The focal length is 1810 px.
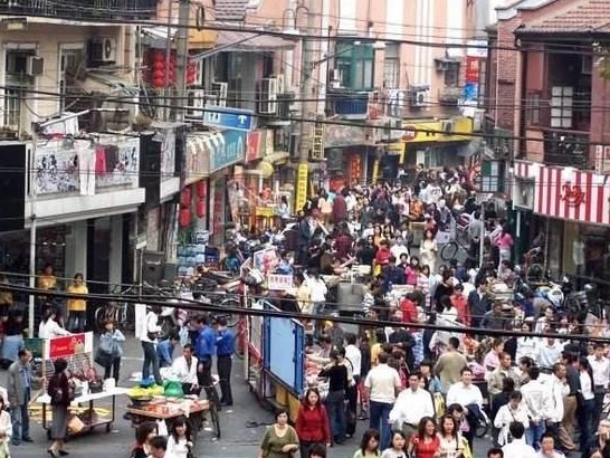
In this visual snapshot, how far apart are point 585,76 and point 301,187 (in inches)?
431

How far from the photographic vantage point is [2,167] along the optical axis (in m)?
28.6

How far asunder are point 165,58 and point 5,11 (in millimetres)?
8625

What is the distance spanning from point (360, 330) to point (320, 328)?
1.18 meters

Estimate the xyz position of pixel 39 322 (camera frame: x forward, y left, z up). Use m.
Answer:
(29.86, 4.37, -1.54)

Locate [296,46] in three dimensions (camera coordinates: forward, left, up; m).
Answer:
(57.89, 0.27, 5.84)

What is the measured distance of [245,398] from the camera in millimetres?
26993

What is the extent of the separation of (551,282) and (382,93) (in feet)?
112

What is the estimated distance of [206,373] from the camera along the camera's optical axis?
982 inches

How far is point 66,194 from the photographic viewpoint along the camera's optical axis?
31.2 m

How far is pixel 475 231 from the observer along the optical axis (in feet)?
151

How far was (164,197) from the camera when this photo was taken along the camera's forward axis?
37.2m

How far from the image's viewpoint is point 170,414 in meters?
22.3

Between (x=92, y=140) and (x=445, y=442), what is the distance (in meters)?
13.8

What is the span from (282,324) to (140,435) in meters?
6.42

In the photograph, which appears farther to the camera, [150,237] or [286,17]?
[286,17]

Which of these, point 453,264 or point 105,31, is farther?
point 453,264

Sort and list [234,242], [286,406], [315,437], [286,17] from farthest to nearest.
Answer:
[286,17]
[234,242]
[286,406]
[315,437]

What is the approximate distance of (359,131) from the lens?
6824cm

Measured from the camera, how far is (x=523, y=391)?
22.2m

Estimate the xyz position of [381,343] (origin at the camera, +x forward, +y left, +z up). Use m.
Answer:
(26.35, -1.11, -1.67)

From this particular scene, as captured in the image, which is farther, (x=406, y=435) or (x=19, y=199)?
(x=19, y=199)

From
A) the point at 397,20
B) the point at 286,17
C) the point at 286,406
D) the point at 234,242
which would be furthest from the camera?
the point at 397,20
